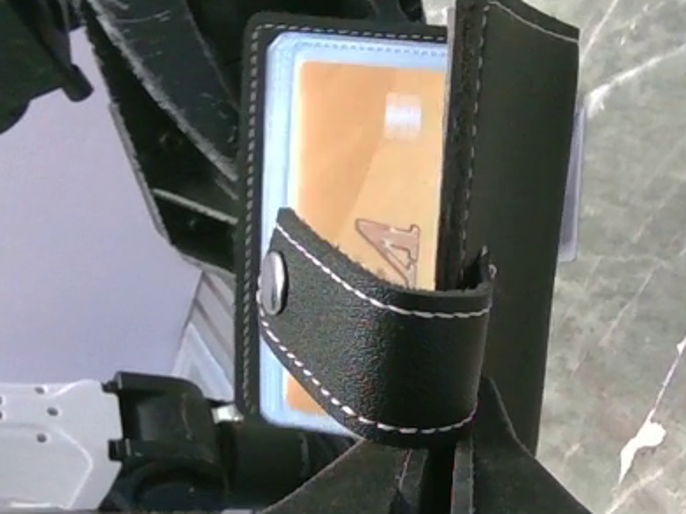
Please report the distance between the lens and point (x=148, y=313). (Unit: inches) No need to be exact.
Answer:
~32 in
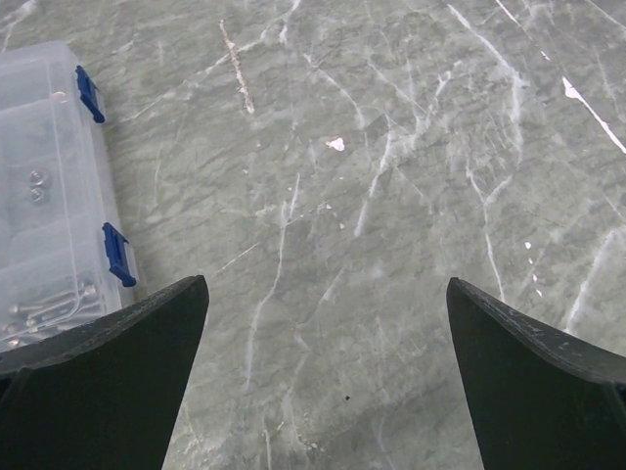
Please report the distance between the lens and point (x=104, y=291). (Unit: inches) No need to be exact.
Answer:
~8 in
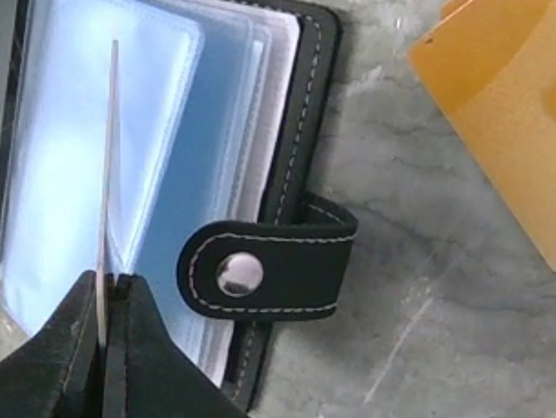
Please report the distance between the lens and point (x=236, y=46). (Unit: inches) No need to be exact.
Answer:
~7 in
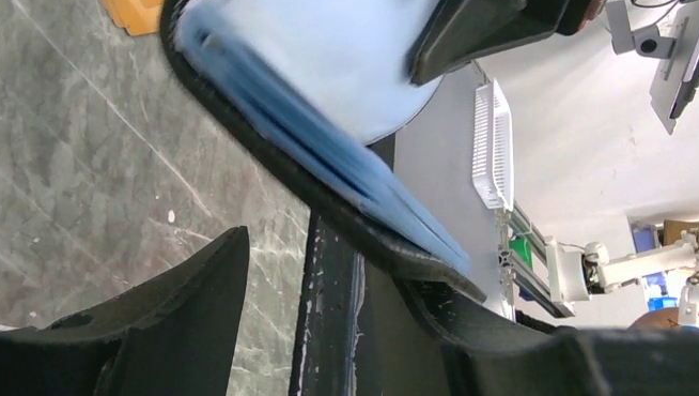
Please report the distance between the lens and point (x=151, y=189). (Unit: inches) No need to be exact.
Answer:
~11 in
